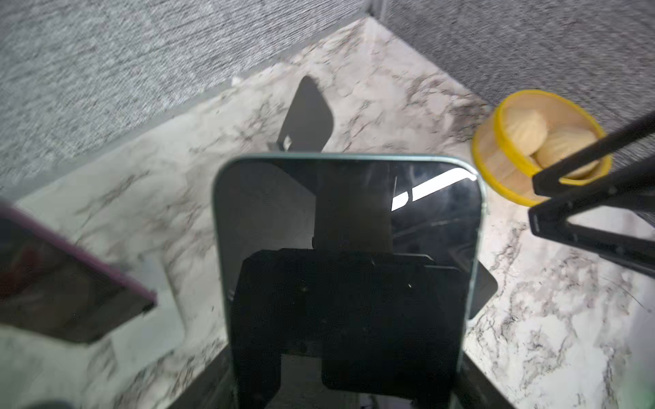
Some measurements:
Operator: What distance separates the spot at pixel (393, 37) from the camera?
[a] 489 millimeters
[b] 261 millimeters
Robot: [a] 489 millimeters
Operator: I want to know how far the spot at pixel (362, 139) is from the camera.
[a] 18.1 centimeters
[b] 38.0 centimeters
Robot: [b] 38.0 centimeters
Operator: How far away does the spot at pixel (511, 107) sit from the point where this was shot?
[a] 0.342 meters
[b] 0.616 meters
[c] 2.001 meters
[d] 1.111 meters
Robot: [a] 0.342 meters
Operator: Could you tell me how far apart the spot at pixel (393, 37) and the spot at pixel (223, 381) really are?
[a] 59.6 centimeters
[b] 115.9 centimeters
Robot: [a] 59.6 centimeters
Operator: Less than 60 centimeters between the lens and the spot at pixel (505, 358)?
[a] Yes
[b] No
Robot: [a] Yes
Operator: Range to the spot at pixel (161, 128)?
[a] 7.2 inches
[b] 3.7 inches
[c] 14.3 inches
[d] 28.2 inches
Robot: [c] 14.3 inches
